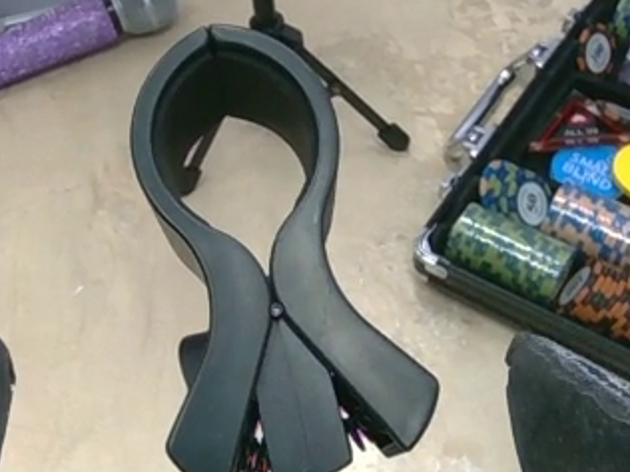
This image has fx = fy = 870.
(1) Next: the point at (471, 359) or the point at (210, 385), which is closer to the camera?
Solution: The point at (210, 385)
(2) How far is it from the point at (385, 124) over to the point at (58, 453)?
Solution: 30.7 cm
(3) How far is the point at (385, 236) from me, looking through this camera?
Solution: 57.7 cm
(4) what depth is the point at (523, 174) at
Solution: 55.2 cm
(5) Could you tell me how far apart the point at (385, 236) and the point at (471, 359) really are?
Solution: 10.4 cm
